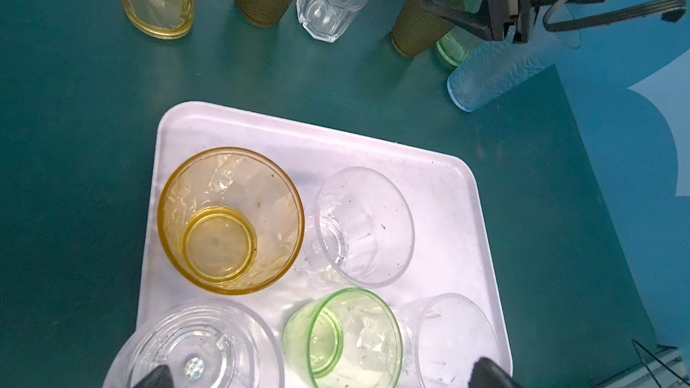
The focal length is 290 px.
- Give the lateral move that would center the gripper on the pale tray seen at [443, 197]. In millimetres, please. No need to be exact. Say it as you would aloud.
- Right: one hundred sixty-two millimetres
- Along the line the hand is pointing, how far ahead of the fingertips does the pale tray seen at [443, 197] lie? In millimetres, please. No need to be exact. Say it as you would aloud.
- Two hundred seventy-seven millimetres
